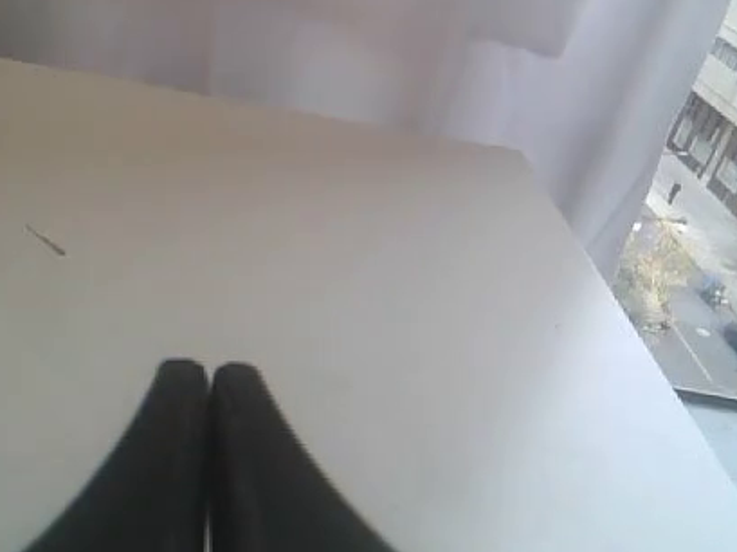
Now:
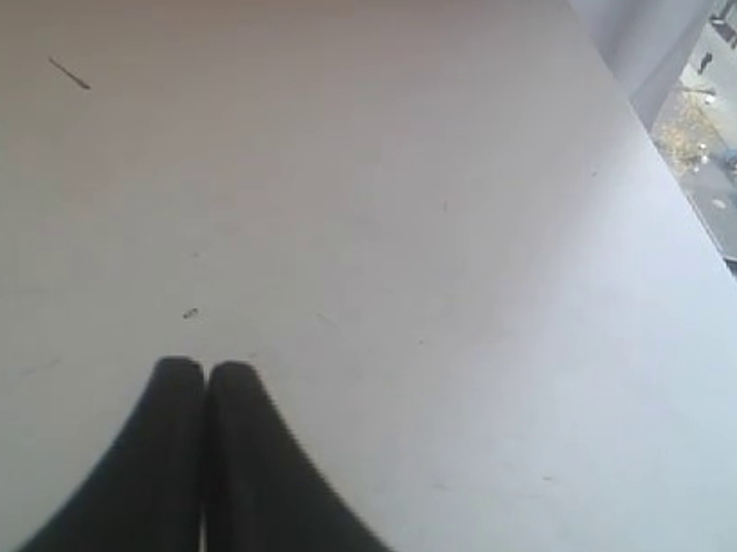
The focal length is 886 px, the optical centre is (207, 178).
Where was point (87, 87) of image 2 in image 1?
[63, 253]
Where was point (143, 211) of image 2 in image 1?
[115, 379]
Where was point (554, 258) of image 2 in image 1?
[518, 416]
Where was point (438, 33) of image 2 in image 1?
[401, 188]
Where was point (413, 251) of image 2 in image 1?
[380, 412]
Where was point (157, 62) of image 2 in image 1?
[131, 225]
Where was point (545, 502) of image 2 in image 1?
out of view
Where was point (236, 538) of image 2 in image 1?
on the gripper
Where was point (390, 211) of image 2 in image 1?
[357, 372]
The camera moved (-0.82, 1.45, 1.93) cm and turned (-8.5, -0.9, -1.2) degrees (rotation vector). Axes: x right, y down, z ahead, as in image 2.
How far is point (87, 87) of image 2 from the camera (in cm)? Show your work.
Same point in image 1: (63, 253)
Lens distortion: small
With the camera's turn undone = (63, 253) rotated by (8.5, 0.9, 1.2) degrees = (77, 118)
Parallax in y = 118 - 87 = 31 px
Pixels from centre = 118 - 178 = -60 px
Depth = (focal length * move down - pixels from centre * move ahead) / parallax = (886 * 1.45 - (-60) * 1.93) / 31 = (1284.7 - (-115.8)) / 31 = 1400.5 / 31 = 45.2 cm
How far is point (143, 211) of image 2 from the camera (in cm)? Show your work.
Same point in image 1: (115, 379)
Lens distortion: small
With the camera's turn undone = (115, 379) rotated by (8.5, 0.9, 1.2) degrees = (128, 242)
Parallax in y = 242 - 211 = 31 px
Pixels from centre = 242 - 178 = 64 px
Depth = (focal length * move down - pixels from centre * move ahead) / parallax = (886 * 1.45 - 64 * 1.93) / 31 = (1284.7 - 123.52) / 31 = 1161.18 / 31 = 37.5 cm
